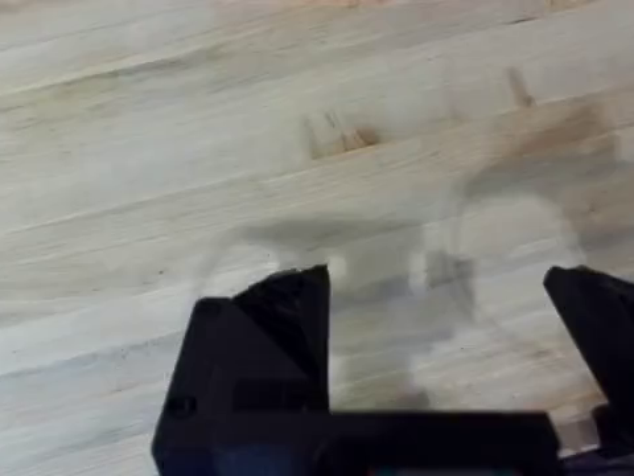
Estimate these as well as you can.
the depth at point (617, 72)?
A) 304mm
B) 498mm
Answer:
B
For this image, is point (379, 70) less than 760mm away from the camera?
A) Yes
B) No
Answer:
A
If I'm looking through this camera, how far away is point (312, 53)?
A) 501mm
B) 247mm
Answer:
A
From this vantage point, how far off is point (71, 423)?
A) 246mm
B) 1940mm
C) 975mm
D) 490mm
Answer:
D
